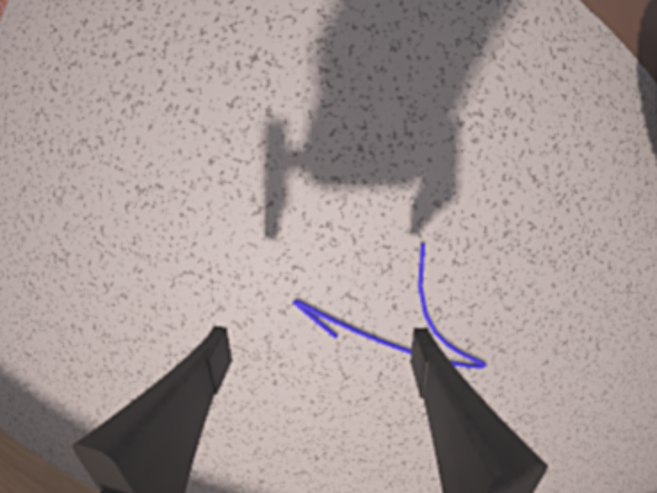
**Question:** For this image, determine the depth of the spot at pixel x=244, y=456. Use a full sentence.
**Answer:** Seen from the camera, the spot at pixel x=244, y=456 lies at a depth of 26.5 cm.

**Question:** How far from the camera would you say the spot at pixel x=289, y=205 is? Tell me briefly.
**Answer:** The spot at pixel x=289, y=205 sits 20.1 cm from the camera.

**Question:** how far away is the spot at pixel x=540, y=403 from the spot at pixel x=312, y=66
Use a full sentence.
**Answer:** Going straight from the spot at pixel x=312, y=66 to the spot at pixel x=540, y=403 covers 32.2 cm.

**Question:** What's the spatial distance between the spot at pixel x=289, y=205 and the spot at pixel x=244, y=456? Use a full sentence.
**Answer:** The 3D distance between the spot at pixel x=289, y=205 and the spot at pixel x=244, y=456 comes to 22.2 cm.

